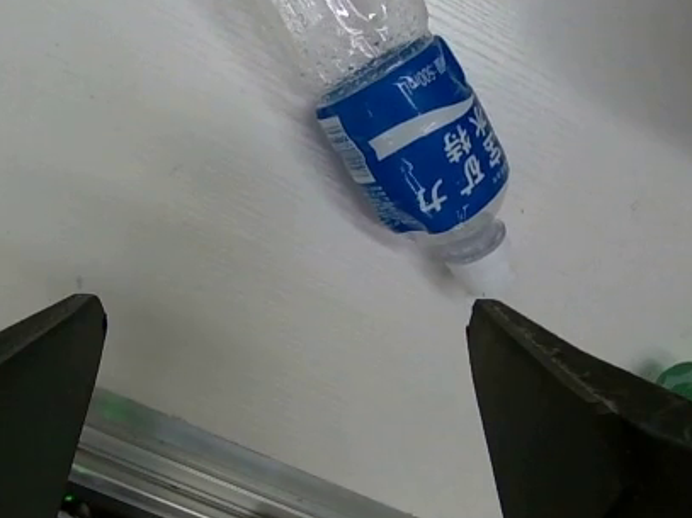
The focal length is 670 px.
If I'm looking through this camera, how far away is the aluminium rail at x=201, y=478?
approx. 13.9 in
Depth of point x=327, y=281 minus depth of point x=347, y=129?
approx. 2.5 in
Depth of point x=655, y=174 from the viewer?
approx. 13.7 in
Depth estimate for point x=516, y=352, please.
approx. 4.6 in
So how far away from us is point x=507, y=349 in this picture?
approx. 4.8 in
In this picture, how far from the camera is point x=657, y=92?
approx. 13.4 in
